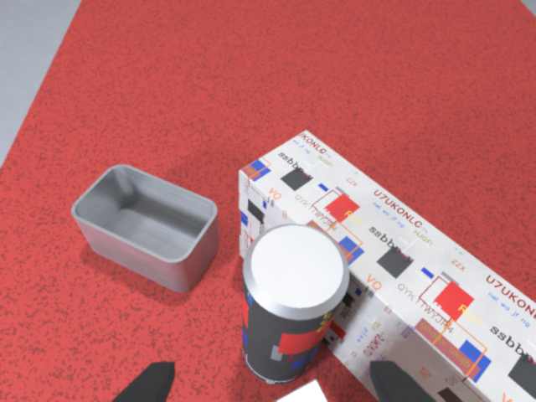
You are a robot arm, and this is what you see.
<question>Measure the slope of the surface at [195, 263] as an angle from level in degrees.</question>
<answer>Roughly 90 deg</answer>
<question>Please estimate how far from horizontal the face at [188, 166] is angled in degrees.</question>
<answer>Roughly 0 deg</answer>
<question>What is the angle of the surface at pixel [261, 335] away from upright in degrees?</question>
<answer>Roughly 0 deg</answer>
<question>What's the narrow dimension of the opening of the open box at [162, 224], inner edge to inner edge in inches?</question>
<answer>Roughly 2.3 inches</answer>
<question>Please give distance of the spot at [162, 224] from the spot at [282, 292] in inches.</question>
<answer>Roughly 8.0 inches</answer>
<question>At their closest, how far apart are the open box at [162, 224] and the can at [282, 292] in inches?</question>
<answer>Roughly 2.3 inches</answer>
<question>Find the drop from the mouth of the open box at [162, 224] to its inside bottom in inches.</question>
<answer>Roughly 1.9 inches</answer>
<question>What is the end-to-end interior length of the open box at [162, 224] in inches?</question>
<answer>Roughly 3.9 inches</answer>
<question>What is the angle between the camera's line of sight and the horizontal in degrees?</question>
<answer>Roughly 52 deg</answer>
